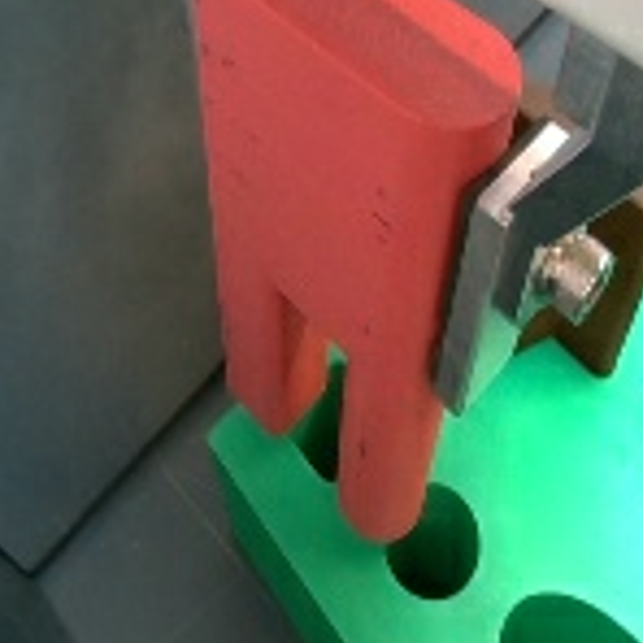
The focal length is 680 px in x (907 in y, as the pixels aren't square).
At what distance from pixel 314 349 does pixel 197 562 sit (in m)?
0.088

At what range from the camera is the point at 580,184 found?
0.334 ft

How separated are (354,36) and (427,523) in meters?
0.127

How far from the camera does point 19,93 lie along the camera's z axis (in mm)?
234

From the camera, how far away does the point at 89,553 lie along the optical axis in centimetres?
24.2

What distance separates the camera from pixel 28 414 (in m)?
0.233

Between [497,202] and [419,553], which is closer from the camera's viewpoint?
[497,202]

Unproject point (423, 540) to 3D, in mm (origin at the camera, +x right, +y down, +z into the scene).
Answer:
(32, 53, 215)

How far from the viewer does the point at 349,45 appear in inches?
4.53

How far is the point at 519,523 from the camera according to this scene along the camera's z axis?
0.187 meters

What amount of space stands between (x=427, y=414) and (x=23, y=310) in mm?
152

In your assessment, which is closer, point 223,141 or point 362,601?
point 223,141

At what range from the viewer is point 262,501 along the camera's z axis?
19.4 cm

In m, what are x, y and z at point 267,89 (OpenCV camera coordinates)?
(-0.010, -0.033, 0.130)

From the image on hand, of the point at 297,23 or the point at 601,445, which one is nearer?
the point at 297,23

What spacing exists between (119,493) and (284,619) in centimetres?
7.4

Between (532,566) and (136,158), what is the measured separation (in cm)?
17.4

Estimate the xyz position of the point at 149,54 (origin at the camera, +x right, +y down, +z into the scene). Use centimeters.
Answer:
(-6.4, -7.5, 25.8)

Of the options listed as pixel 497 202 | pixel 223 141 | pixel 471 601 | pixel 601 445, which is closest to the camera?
pixel 497 202

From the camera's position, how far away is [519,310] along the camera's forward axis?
11.8cm

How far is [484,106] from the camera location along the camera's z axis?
4.26 inches

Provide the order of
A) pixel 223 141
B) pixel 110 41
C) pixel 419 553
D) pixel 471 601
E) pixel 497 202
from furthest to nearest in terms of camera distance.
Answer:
pixel 110 41 > pixel 419 553 > pixel 471 601 > pixel 223 141 > pixel 497 202

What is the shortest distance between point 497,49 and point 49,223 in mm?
175
